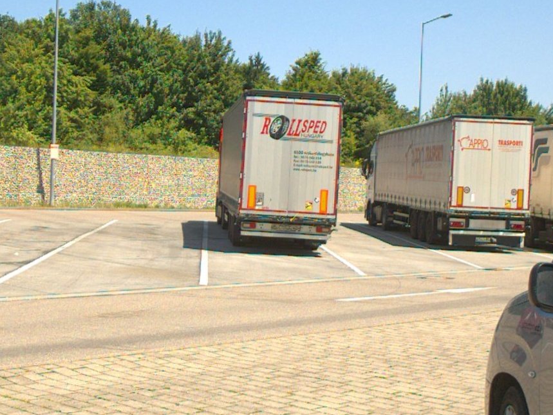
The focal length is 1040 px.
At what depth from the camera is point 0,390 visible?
24.0 ft

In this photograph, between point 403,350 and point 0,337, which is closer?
point 403,350

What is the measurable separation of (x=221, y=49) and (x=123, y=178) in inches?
532

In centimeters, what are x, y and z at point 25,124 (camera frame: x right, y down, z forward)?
(-1218, -387, 4994)

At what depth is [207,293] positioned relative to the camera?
1705cm

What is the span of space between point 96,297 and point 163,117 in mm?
41925

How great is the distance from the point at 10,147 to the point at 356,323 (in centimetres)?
3651

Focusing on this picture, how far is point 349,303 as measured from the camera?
51.0ft

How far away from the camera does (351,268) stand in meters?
23.8

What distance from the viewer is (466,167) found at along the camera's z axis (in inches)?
1275

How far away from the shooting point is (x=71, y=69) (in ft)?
179

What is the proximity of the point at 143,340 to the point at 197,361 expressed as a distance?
1.98 metres

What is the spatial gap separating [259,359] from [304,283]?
10.5m

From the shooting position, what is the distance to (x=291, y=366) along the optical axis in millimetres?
8729

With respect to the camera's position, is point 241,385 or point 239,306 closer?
point 241,385

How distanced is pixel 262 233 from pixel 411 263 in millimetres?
3832

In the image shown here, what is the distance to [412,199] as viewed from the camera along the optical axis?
3796cm

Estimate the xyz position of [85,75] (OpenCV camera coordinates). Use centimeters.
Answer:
(-1018, -670, 5490)

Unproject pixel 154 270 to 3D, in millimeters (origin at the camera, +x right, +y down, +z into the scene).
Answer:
(-2480, 1224, 20922)

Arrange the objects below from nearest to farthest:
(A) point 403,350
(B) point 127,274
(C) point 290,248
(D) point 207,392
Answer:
(D) point 207,392 < (A) point 403,350 < (B) point 127,274 < (C) point 290,248

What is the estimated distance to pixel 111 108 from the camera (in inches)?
2212

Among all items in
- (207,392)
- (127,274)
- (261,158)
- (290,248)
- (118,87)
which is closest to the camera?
(207,392)

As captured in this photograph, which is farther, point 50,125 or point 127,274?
point 50,125
